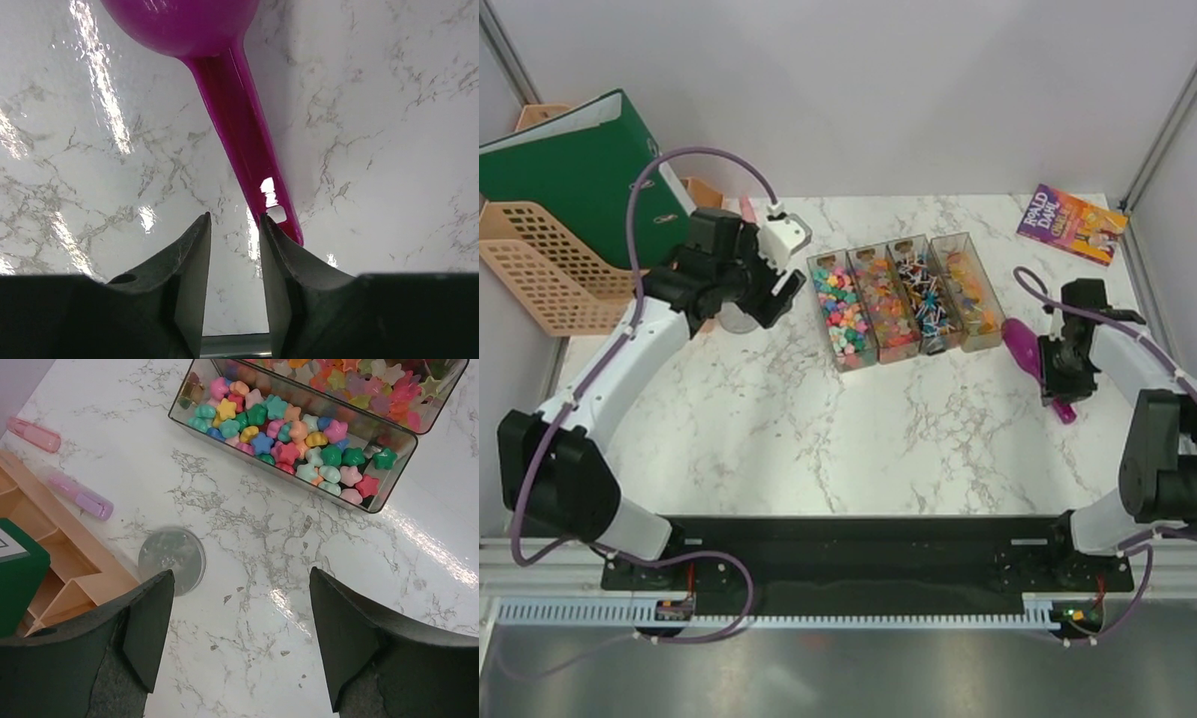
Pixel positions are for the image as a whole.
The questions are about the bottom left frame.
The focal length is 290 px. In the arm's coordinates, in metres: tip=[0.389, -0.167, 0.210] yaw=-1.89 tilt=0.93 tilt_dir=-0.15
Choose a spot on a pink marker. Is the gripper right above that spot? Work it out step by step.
Pink marker: pixel (34, 433)
Where the gripper would land: (281, 561)
Gap right in the picture ≈ -0.327 m
Gap up in the picture ≈ 0.172 m
Picture right, in the arm's axes = (cos(yaw), sin(yaw)) = (cos(-1.89), sin(-1.89)) = (-0.314, -0.949)
Picture up, in the arm's axes = (-sin(yaw), cos(yaw)) = (0.949, -0.314)
Move = gap right × picture right + gap up × picture up = -0.327 × (-0.314, -0.949) + 0.172 × (0.949, -0.314) = (0.266, 0.256) m
New position = tip + move = (0.389, -0.167) + (0.266, 0.256) = (0.655, 0.089) m
Length of the move = √(0.266² + 0.256²) = 0.369 m
Lined up (within 0.02 m)? 0.369 ≥ 0.02, so no
